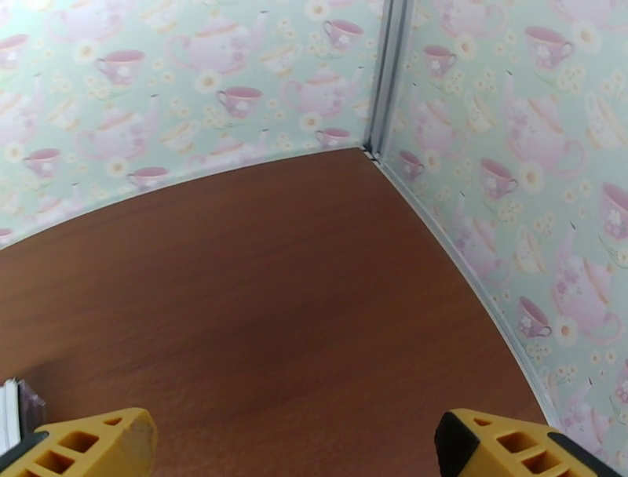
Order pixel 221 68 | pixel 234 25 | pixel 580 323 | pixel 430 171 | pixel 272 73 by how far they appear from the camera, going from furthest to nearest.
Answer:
pixel 430 171 → pixel 272 73 → pixel 221 68 → pixel 234 25 → pixel 580 323

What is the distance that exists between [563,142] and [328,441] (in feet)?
1.273

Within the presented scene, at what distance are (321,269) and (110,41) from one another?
0.403 m

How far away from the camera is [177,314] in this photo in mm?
328

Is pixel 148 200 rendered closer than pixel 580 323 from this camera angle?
No

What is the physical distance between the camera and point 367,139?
575 millimetres

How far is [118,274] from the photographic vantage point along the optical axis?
35.1 centimetres

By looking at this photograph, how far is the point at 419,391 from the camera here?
0.976 feet

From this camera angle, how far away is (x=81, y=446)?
62 millimetres

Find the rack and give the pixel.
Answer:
[16, 404]

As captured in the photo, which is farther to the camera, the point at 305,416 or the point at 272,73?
the point at 272,73

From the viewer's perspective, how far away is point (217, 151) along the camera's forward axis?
490 mm

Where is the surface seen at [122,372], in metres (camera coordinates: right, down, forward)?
(-0.188, 0.113, 0.280)

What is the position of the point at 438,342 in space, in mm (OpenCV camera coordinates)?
(140, 89, 331)

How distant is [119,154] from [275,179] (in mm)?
243

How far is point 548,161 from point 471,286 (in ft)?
0.614

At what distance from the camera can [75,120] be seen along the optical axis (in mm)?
336

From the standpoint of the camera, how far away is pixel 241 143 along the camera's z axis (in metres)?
0.496
